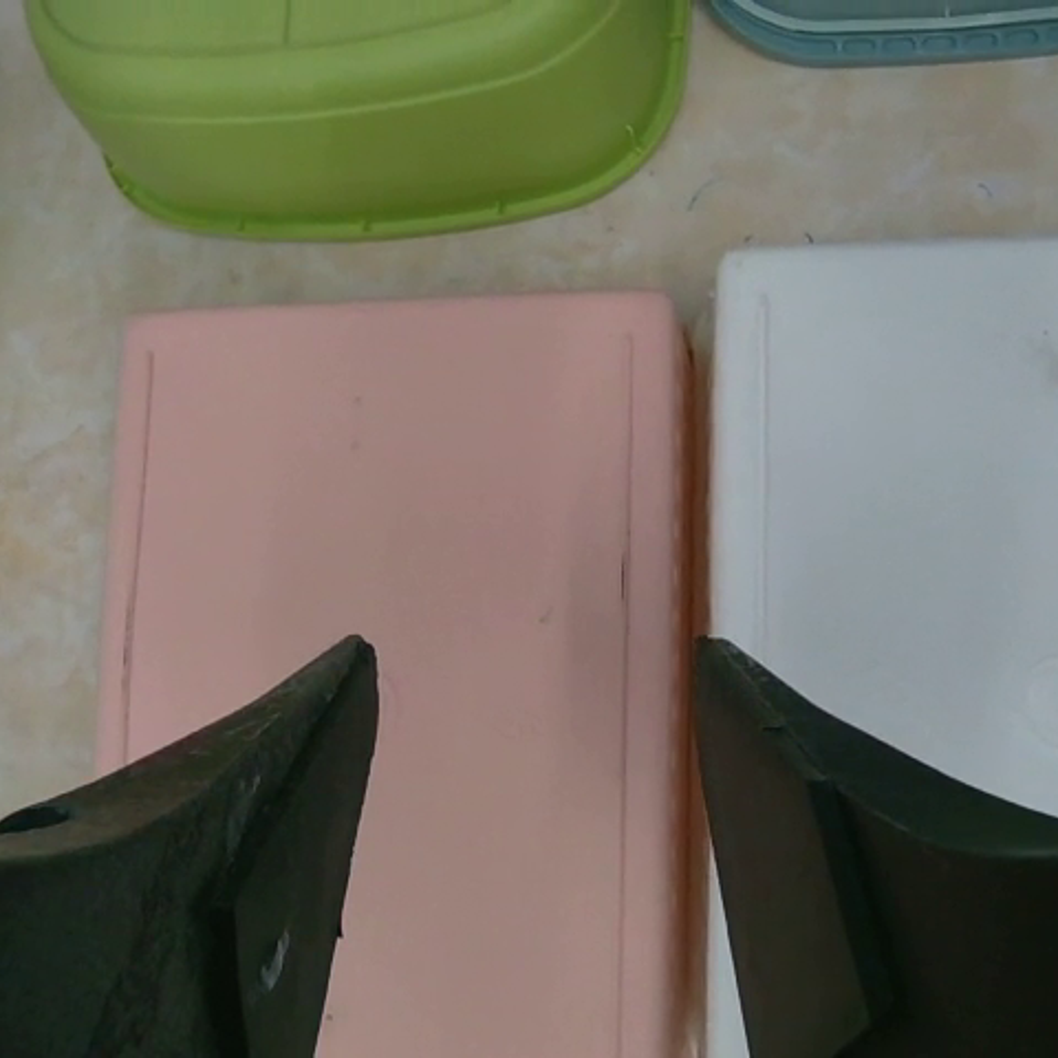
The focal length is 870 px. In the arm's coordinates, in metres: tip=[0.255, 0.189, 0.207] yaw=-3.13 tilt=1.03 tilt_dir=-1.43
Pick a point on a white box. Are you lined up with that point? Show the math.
White box: pixel (957, 486)
Where the gripper would land if lowered straight down: (619, 658)
Offset right in the picture: about 0.097 m
Offset up in the picture: about 0.049 m
Picture right, in the arm's axes = (cos(yaw), sin(yaw)) = (cos(-3.13), sin(-3.13)) = (-1.000, -0.012)
Picture up, in the arm's axes = (-sin(yaw), cos(yaw)) = (0.012, -1.000)
Move = offset right * picture right + offset up * picture up = 0.097 * (-1.000, -0.012) + 0.049 * (0.012, -1.000) = (-0.096, -0.050) m
New position = tip + move = (0.255, 0.189) + (-0.096, -0.050) = (0.159, 0.139) m
Length of the move = sqrt((-0.096)^2 + (-0.050)^2) = 0.108 m
Lined up (within 0.02 m)? 0.108 >= 0.02, so no
